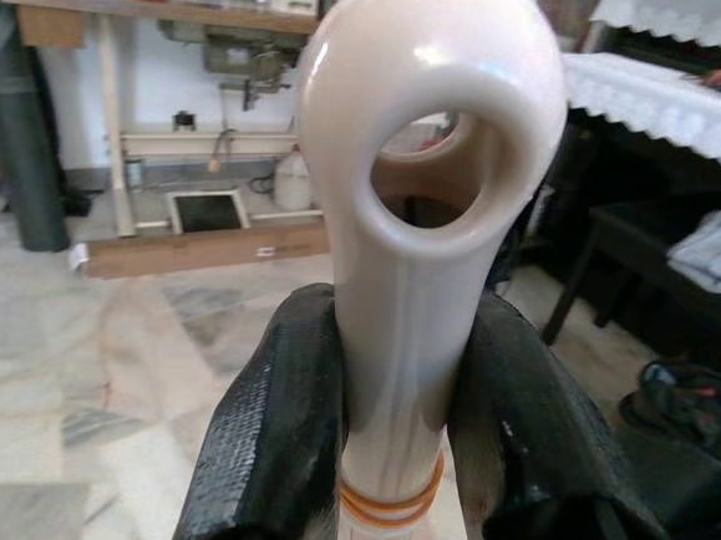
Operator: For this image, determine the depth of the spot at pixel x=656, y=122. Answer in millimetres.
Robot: 1134 millimetres
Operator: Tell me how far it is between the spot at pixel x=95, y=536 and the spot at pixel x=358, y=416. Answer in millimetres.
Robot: 984 millimetres
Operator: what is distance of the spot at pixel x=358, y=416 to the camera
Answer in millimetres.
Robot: 86 millimetres
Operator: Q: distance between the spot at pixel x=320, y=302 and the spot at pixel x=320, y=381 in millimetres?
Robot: 17 millimetres
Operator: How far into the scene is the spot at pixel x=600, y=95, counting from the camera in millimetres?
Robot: 1263 millimetres
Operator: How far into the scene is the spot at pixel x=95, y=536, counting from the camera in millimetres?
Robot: 850 millimetres
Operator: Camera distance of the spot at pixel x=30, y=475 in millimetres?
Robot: 910 millimetres
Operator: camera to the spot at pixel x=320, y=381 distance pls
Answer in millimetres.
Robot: 67 millimetres
